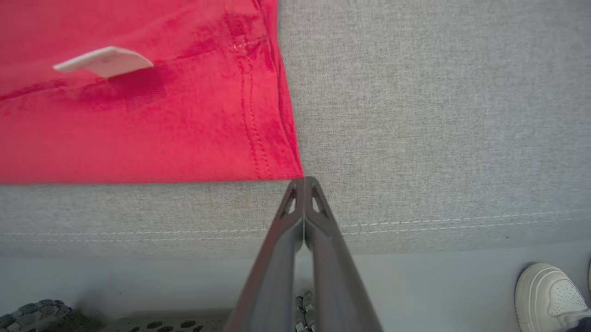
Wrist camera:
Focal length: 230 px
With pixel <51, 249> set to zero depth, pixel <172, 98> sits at -0.03 m.
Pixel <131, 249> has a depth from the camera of 0.15 m.
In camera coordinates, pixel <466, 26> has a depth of 0.13 m.
